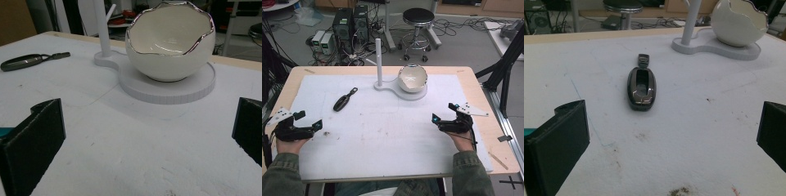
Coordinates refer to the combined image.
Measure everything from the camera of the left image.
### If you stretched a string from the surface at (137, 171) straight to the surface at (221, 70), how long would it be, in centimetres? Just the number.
24.9

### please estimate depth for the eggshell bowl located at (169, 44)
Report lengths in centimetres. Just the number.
31.0

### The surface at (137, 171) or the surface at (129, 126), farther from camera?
surface at (129, 126)

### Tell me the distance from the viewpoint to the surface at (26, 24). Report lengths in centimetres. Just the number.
147.4

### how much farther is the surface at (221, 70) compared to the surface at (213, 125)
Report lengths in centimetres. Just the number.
10.7

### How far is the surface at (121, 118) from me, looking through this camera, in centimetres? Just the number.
23.7

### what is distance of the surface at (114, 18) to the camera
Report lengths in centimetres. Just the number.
226.0

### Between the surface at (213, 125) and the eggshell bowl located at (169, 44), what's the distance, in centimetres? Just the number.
16.1

